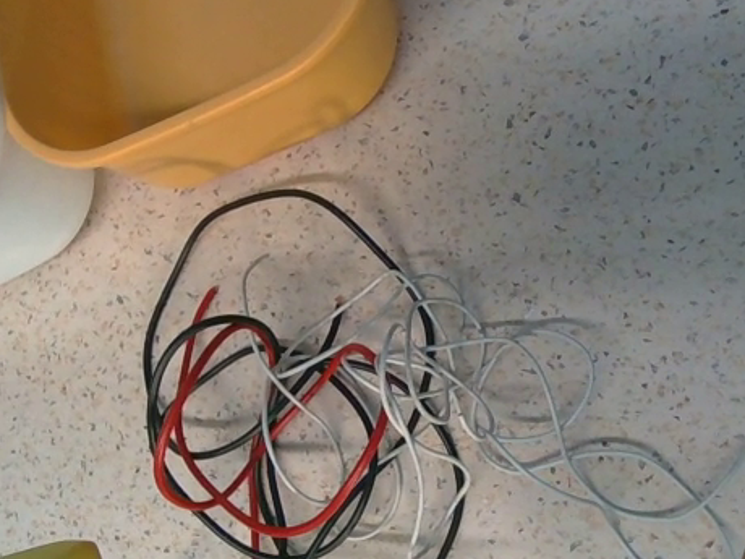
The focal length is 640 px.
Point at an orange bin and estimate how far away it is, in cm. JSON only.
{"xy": [161, 64], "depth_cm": 30.2}
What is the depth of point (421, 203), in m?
0.261
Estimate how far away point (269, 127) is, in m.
0.245
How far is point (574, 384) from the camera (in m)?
0.236
